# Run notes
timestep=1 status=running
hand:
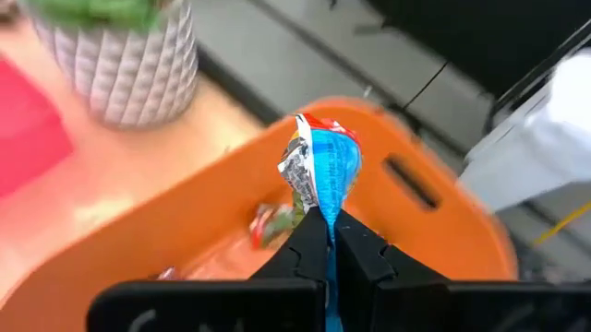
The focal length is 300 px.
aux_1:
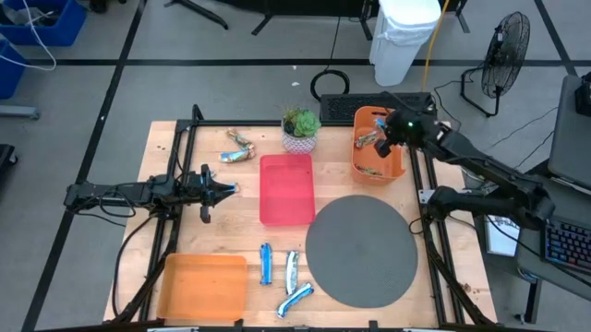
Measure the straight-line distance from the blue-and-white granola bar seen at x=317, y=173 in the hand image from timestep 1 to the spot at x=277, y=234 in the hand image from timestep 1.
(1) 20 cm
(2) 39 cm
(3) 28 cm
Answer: (1)
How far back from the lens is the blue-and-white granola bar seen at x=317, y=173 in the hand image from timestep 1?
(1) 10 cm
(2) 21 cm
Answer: (1)
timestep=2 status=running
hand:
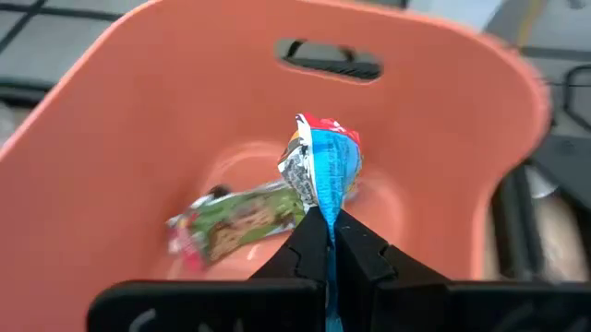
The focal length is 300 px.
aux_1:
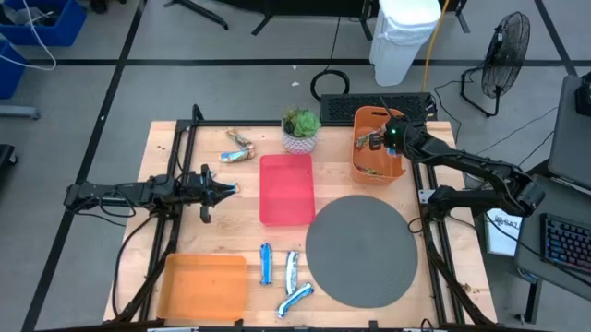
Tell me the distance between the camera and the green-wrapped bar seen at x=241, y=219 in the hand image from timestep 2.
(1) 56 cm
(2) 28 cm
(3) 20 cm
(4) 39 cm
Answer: (3)
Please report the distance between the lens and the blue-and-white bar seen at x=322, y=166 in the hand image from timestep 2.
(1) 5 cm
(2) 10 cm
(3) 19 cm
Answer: (2)
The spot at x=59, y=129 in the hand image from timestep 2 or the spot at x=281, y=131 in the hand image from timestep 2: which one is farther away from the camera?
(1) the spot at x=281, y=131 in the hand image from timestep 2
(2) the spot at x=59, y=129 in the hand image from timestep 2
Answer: (1)
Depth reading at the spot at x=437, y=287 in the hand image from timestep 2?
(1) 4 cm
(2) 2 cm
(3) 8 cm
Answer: (1)
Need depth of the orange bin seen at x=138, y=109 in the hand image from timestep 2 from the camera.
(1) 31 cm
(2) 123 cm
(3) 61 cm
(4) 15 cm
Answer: (4)
